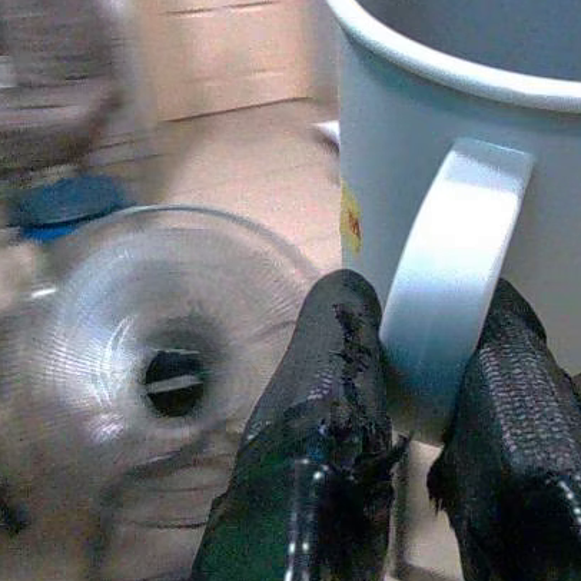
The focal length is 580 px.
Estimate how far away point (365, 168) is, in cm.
10.8
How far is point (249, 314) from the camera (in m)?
0.755
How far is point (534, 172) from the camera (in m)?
0.086
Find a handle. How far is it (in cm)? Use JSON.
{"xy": [438, 302], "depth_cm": 6.8}
